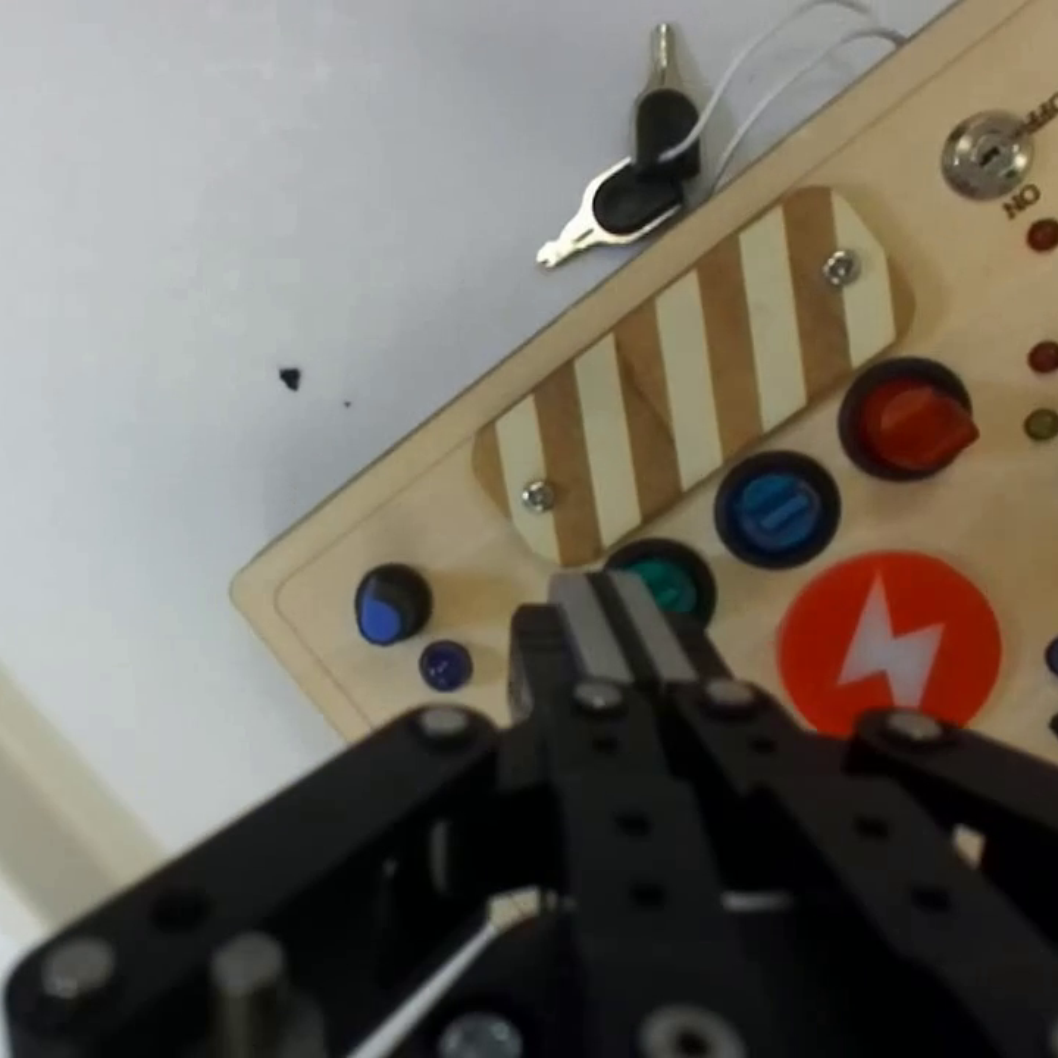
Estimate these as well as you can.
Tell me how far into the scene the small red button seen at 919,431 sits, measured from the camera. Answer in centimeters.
Maybe 19.0 centimeters.
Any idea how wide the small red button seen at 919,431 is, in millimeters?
It's about 19 millimeters across.
